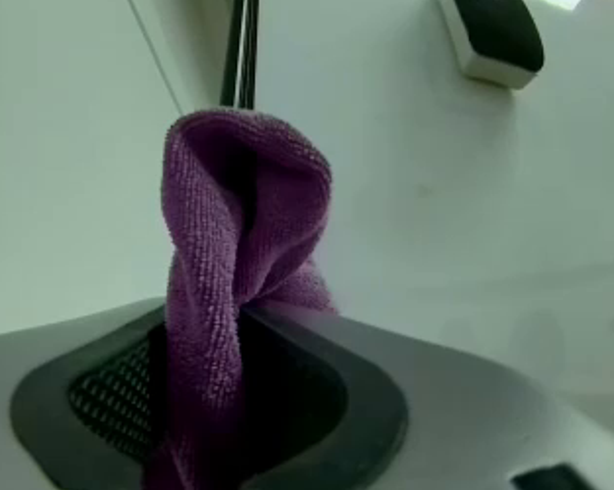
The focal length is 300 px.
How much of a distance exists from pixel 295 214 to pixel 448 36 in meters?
0.20

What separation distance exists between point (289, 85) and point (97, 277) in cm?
79.6

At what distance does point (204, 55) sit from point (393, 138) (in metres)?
2.23

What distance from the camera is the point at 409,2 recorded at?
0.19 m

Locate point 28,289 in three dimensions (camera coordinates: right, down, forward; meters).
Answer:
(-0.528, 0.126, 0.436)

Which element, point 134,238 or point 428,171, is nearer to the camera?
point 428,171

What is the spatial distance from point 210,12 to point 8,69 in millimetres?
1894

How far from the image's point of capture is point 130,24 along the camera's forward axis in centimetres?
64.3

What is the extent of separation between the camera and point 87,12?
1.432 feet

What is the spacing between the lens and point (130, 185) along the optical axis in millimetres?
832

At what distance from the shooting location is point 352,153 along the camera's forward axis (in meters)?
0.15

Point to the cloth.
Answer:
(234,255)

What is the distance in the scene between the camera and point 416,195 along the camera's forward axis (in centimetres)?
15.5

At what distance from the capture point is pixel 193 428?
9.4cm

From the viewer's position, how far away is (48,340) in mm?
60

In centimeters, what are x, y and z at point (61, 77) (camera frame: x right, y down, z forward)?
(-51.6, -33.9, 41.9)

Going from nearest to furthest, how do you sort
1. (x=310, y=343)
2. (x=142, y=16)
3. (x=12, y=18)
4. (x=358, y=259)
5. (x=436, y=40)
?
(x=310, y=343), (x=358, y=259), (x=436, y=40), (x=12, y=18), (x=142, y=16)

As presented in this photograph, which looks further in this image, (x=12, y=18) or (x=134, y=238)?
(x=134, y=238)
